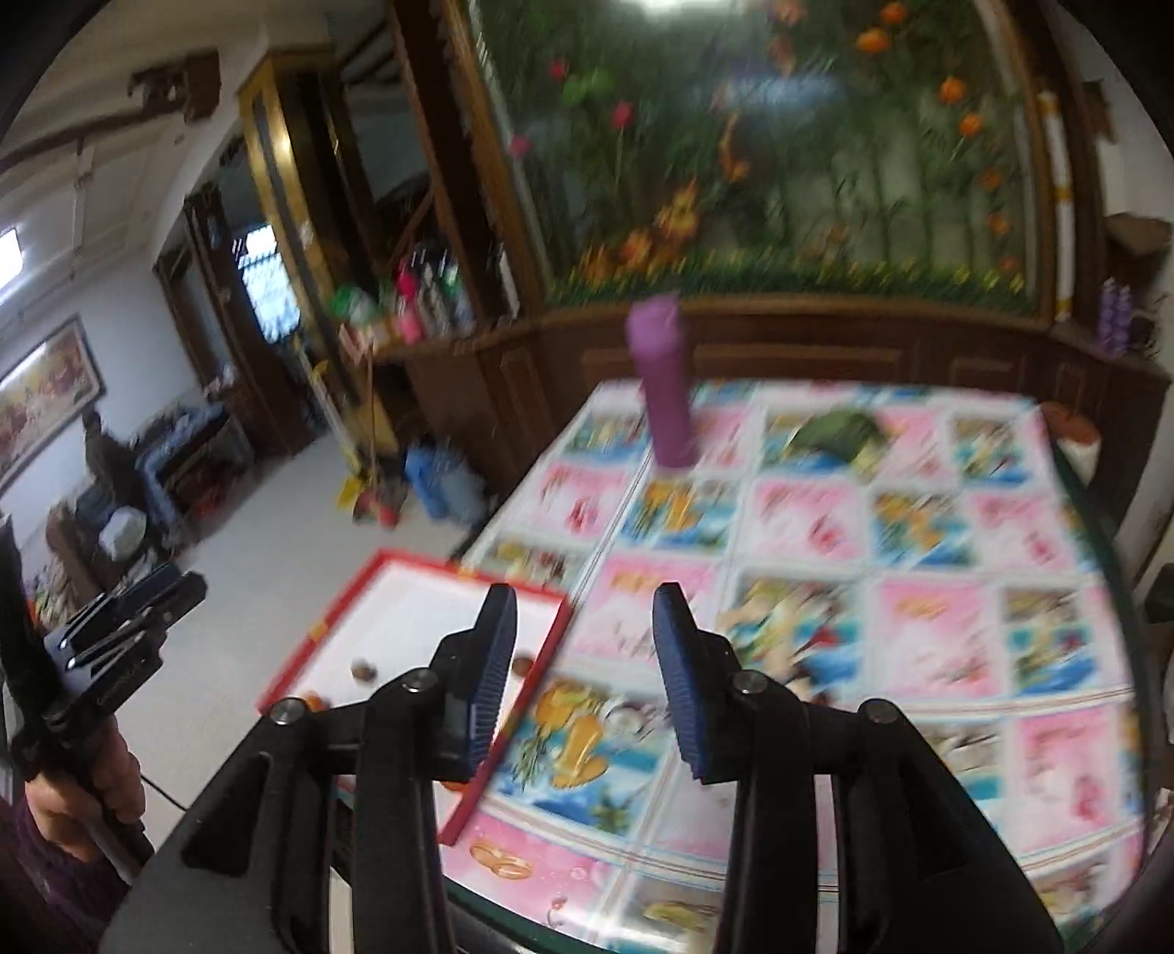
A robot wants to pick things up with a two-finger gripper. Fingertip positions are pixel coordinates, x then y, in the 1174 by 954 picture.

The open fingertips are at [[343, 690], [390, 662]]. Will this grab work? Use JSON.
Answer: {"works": true}

